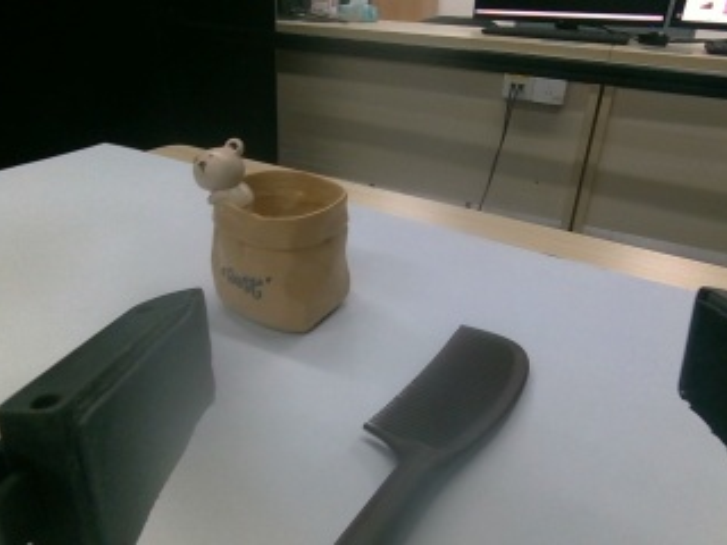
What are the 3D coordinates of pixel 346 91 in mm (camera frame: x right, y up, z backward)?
(-53, 600, -1647)

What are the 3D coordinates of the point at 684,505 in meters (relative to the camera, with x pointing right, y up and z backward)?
(0.133, -0.096, -0.193)

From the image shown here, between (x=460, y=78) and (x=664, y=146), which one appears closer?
(x=664, y=146)

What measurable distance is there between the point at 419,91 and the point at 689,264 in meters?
1.230

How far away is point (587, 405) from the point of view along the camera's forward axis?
0.795 feet

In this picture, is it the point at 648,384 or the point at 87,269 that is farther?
the point at 87,269

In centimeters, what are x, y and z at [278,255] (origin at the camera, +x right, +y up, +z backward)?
(-4.5, 0.9, -27.0)

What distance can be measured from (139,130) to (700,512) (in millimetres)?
1359

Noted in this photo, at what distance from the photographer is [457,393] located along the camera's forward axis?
0.246m

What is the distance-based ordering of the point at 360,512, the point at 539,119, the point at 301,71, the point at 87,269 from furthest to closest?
the point at 301,71
the point at 539,119
the point at 87,269
the point at 360,512

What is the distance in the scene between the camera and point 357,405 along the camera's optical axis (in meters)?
0.247

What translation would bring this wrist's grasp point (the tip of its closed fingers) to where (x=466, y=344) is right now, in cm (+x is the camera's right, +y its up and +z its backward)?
(4.3, -3.5, -17.3)

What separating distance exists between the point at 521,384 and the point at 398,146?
1.471 m

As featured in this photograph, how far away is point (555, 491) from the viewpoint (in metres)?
0.201

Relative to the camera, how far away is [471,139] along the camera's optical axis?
1496mm

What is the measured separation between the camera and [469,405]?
0.779ft

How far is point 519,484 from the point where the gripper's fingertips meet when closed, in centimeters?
13.5

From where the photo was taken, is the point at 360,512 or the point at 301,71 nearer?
the point at 360,512

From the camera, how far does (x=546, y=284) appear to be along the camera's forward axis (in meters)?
0.343

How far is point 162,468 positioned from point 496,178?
1.544 meters

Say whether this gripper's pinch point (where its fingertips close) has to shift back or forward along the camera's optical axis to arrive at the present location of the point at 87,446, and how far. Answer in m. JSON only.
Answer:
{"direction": "back", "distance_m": 0.055}

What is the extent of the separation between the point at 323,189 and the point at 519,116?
124.7cm

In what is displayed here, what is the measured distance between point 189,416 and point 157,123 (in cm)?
137.4

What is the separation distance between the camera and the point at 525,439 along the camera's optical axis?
22.5 cm

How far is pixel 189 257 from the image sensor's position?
38.1 cm

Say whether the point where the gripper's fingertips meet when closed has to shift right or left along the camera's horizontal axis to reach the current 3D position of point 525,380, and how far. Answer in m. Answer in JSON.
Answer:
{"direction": "right", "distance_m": 0.069}

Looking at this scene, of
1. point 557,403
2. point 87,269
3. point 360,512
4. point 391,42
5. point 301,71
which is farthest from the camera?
point 301,71
